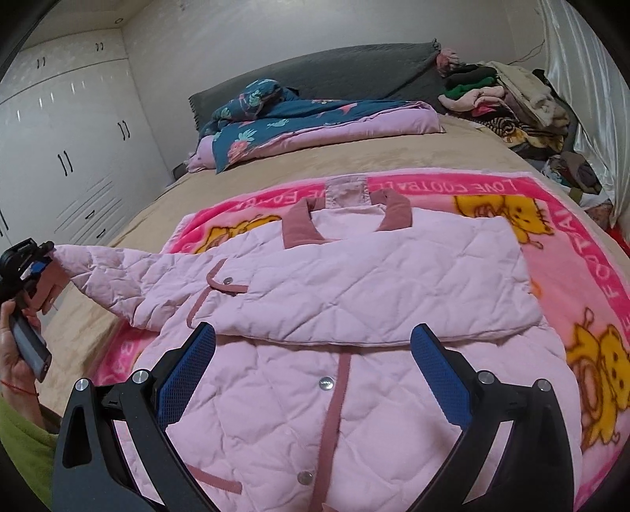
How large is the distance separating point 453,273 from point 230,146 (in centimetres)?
127.8

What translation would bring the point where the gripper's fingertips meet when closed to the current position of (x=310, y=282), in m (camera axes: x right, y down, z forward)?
(-0.005, -0.007, 0.160)

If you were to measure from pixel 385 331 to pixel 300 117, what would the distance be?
4.149 feet

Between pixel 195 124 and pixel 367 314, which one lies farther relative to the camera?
pixel 195 124

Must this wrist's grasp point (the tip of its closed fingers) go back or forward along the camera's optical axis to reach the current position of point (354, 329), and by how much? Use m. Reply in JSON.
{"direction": "forward", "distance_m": 0.096}

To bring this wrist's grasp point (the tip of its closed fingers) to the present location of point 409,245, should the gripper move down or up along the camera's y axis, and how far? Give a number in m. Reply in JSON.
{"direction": "up", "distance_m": 0.052}

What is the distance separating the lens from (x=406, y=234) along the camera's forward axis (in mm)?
320

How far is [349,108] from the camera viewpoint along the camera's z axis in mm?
1083

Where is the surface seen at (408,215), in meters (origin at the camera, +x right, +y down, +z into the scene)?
(0.159, -0.071, 0.383)

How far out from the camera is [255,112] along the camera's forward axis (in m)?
1.21

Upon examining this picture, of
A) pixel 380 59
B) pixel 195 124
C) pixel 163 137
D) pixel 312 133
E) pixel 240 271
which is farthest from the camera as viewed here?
pixel 163 137

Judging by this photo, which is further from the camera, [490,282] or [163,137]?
[163,137]

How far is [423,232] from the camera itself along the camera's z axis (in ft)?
1.03

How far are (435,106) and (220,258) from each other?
191.3 centimetres

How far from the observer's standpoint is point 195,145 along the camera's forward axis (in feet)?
7.06

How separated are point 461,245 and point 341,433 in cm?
26.2

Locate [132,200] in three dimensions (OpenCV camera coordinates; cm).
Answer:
(-184.3, -58.1, 188.7)

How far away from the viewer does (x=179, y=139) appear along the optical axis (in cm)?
210.7

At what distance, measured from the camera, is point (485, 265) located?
23.9cm

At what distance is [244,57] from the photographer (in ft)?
5.01

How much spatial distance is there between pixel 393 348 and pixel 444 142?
0.95 meters

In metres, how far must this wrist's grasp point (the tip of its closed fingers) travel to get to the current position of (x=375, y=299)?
0.13

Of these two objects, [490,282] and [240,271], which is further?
[240,271]

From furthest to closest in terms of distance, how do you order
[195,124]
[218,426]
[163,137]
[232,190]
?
[163,137]
[195,124]
[232,190]
[218,426]

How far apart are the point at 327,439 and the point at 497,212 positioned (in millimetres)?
497

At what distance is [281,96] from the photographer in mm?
1265

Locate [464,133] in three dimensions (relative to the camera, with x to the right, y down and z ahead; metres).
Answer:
(0.736, -0.609, 0.898)
